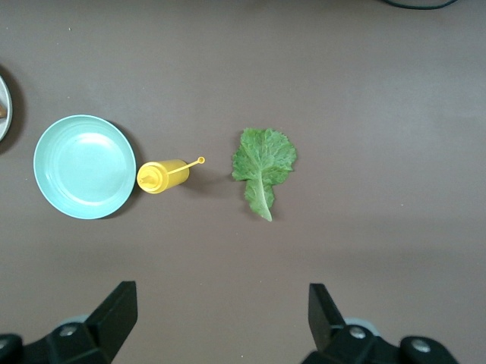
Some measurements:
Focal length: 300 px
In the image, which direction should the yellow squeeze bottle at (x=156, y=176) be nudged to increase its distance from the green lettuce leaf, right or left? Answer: Left
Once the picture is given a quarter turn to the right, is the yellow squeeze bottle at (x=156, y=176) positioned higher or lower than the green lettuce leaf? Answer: Higher
